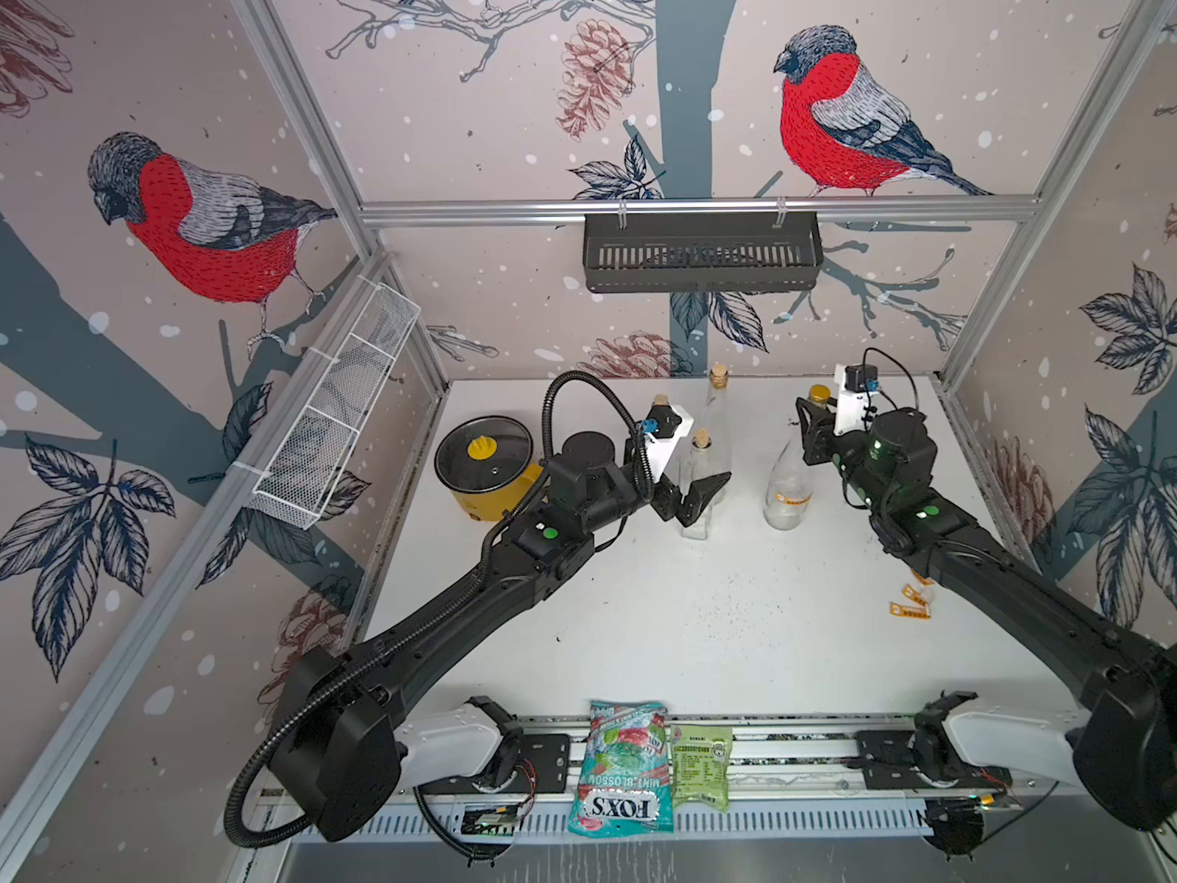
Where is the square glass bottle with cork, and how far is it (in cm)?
(661, 410), 60.8 cm
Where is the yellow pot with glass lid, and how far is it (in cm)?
(487, 466), 92.4 cm
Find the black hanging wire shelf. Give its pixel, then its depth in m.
(619, 257), 0.949 m
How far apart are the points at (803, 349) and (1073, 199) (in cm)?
53.0
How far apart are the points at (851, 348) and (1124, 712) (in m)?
0.918
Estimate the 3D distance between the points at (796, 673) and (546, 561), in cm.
49.4
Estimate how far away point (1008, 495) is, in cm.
106.3
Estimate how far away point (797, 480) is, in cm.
95.0
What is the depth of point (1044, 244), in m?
0.970
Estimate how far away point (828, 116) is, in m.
0.863
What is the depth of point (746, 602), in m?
0.901
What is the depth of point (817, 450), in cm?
70.8
